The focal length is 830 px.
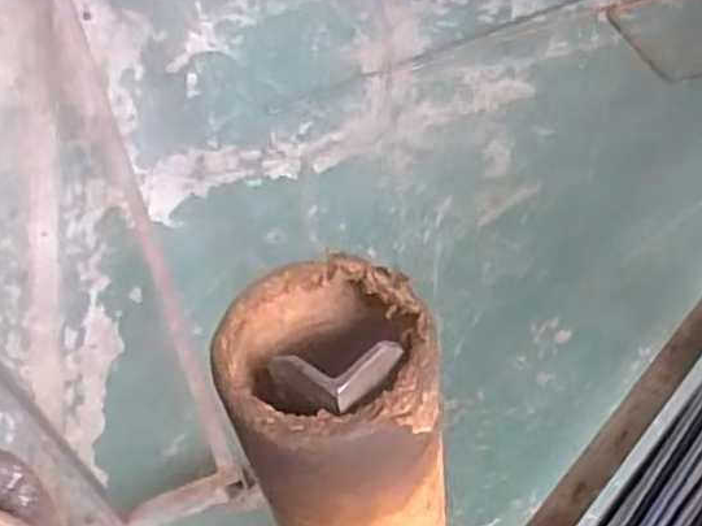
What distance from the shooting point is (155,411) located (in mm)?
1529

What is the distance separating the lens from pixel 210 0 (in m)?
2.532

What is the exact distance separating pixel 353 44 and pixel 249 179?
0.568 m

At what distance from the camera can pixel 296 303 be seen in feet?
1.180

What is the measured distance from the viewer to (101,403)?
1594 mm

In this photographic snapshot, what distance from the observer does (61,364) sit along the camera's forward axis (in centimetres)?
167.5

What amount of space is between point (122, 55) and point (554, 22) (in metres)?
1.158

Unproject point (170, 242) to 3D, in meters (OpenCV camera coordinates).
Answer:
(-0.423, -0.043, 2.090)

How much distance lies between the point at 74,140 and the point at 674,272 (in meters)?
1.480

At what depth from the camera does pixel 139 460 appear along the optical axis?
154.7 centimetres

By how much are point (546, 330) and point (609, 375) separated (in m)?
0.159

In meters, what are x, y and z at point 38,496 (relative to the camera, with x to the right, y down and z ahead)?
(-0.159, 0.122, 0.443)

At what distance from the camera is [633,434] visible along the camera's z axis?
2.673 ft

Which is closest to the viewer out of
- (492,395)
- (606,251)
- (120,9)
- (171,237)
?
(492,395)

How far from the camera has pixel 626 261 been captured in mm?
1689

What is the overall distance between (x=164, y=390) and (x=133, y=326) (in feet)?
1.014

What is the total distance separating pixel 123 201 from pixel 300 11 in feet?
2.669

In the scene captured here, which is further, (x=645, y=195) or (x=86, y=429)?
(x=645, y=195)

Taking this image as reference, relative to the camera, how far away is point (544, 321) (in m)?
1.614

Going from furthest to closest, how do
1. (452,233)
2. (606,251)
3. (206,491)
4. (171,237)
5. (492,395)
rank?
(171,237) > (452,233) > (606,251) > (492,395) > (206,491)

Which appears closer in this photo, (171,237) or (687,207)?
(687,207)

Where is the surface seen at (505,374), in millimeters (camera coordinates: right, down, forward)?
(297, 214, 1552)

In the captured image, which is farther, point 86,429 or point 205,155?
point 205,155
